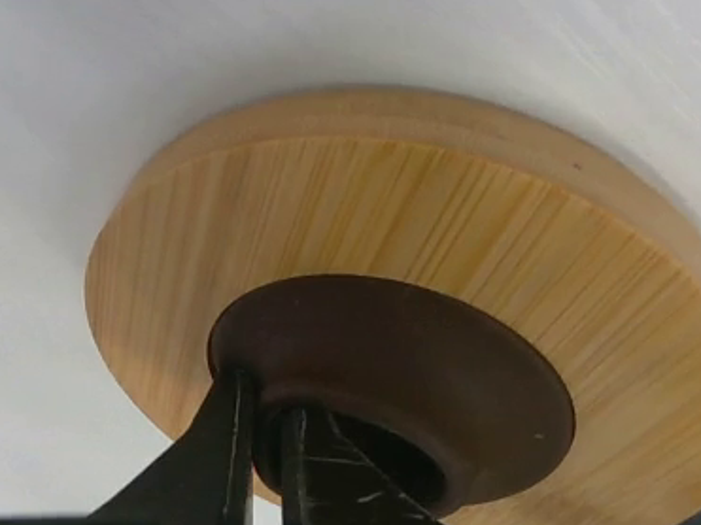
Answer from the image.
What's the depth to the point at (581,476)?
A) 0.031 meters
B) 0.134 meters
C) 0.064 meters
B
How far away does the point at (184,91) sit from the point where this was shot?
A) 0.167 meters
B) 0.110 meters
B
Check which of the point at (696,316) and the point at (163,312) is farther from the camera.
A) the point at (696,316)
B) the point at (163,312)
B
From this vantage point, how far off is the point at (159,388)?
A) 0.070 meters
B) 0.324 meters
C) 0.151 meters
C
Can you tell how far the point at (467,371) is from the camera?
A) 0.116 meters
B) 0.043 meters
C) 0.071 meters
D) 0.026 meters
A
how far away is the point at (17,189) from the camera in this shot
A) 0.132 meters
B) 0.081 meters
A
